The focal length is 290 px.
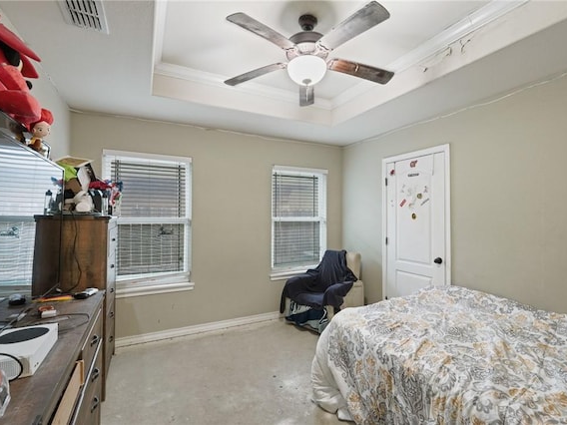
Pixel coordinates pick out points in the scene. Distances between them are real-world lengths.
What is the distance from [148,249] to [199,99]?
69.2 inches

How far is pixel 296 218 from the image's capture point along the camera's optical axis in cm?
419

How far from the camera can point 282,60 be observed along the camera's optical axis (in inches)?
103

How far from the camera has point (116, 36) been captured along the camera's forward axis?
1816mm

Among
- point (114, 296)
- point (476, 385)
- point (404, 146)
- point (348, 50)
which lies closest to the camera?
point (476, 385)

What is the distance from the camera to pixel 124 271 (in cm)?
325

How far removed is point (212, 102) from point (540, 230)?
10.1 feet

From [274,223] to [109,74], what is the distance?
2.46m

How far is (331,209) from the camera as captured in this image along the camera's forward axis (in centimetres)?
444

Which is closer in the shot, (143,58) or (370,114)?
(143,58)

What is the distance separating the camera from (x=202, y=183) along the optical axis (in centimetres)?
353

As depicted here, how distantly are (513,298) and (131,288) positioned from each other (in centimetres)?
368

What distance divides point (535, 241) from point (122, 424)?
11.0 ft

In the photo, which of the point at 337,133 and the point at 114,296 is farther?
the point at 337,133

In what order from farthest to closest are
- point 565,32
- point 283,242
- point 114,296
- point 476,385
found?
point 283,242 > point 114,296 > point 565,32 > point 476,385

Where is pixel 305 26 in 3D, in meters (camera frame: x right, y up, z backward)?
(0.16, 1.32, -2.07)

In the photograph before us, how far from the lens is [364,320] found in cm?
208

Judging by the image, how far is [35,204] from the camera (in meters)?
1.40

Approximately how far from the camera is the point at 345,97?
3.23m

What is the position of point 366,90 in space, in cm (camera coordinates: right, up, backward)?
(85, 125, -297)

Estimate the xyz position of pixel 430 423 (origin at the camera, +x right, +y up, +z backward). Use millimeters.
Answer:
(712, -1019, -1396)

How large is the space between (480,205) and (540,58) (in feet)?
4.07
